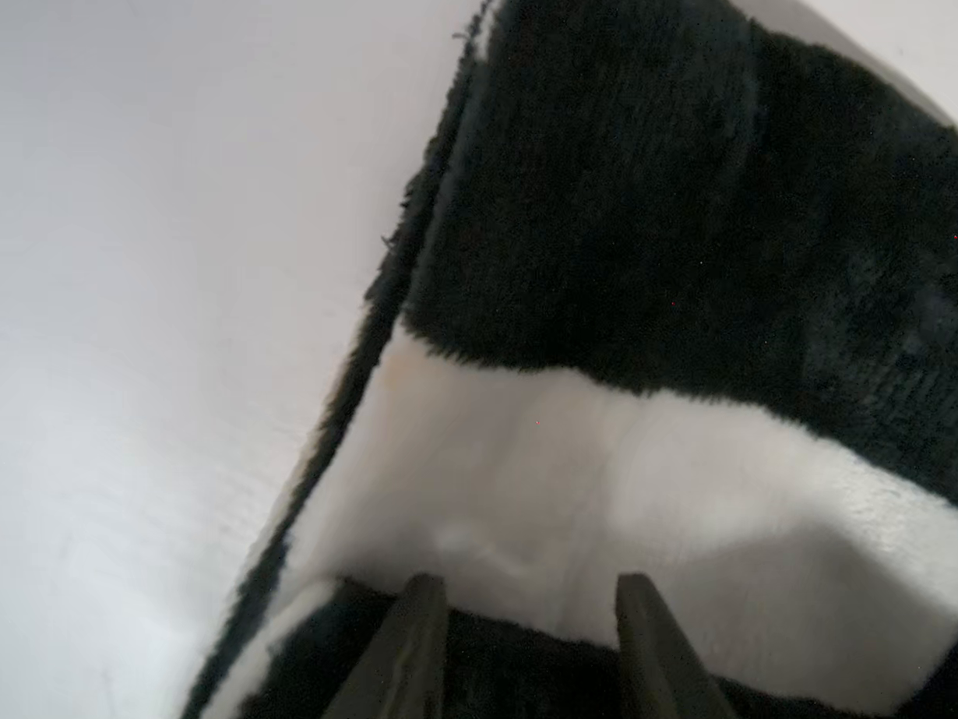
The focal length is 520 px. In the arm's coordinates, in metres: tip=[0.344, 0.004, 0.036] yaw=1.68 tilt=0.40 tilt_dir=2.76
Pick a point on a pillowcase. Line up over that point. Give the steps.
Pillowcase: pixel (728, 208)
Going straight down, the gripper lands at: (518, 521)
Error right in the picture ~ 0.037 m
Error up in the picture ~ 0.065 m
Picture right, in the arm's axes = (cos(yaw), sin(yaw)) = (cos(1.68), sin(1.68)) = (-0.109, 0.994)
Picture up, in the arm's axes = (-sin(yaw), cos(yaw)) = (-0.994, -0.109)
Move = error right * picture right + error up * picture up = 0.037 * (-0.109, 0.994) + 0.065 * (-0.994, -0.109) = (-0.069, 0.030) m
New position = tip + move = (0.344, 0.004) + (-0.069, 0.030) = (0.275, 0.034) m
Distance to move = sqrt((-0.069)**2 + 0.030**2) = 0.075 m
Already lined up (within 0.02 m)? 0.075 >= 0.02, so no
